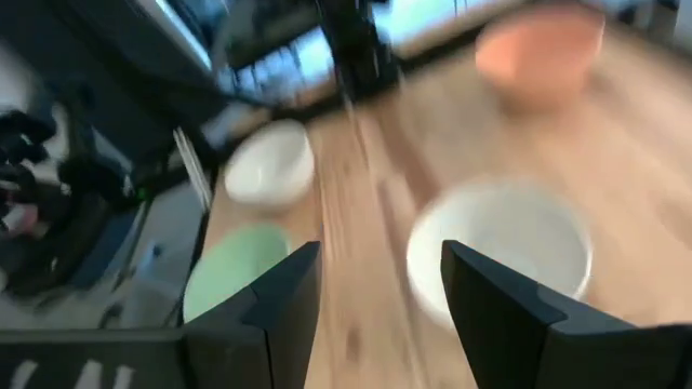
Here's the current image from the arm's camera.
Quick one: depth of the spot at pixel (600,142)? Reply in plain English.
The spot at pixel (600,142) sits about 16.4 inches away.

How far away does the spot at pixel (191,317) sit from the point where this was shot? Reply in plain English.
About 16.1 inches.

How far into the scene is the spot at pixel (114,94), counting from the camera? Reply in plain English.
29.5 inches, roughly.

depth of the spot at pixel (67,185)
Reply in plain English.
27.1 inches from the camera.

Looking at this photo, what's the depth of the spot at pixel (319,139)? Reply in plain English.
Its depth is about 26.3 inches.

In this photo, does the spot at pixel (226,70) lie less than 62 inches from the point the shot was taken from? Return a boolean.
true

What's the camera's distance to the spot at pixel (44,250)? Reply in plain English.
Approximately 58.8 inches.

